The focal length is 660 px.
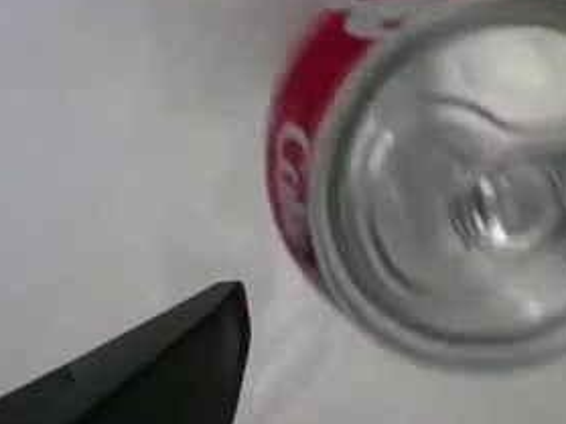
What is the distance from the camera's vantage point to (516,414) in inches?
9.48

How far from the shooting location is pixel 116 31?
7.74 inches

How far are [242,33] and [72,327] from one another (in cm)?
10.9

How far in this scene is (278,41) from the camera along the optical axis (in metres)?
0.197

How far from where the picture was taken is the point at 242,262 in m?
0.220

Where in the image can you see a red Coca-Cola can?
(481, 151)

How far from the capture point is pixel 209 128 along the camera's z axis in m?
0.206

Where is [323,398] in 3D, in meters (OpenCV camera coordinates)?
(0.015, 0.067, 0.238)

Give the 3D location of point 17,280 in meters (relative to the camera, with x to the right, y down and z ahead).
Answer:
(-0.080, 0.021, 0.222)

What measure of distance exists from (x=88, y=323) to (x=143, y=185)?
0.050 meters

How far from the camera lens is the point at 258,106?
0.203 meters

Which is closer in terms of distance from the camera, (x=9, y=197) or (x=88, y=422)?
(x=88, y=422)

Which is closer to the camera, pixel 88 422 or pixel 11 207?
pixel 88 422

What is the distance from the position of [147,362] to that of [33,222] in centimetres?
14.5

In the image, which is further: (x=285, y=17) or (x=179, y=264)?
(x=179, y=264)

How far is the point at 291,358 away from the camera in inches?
9.13

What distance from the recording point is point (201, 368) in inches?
3.73
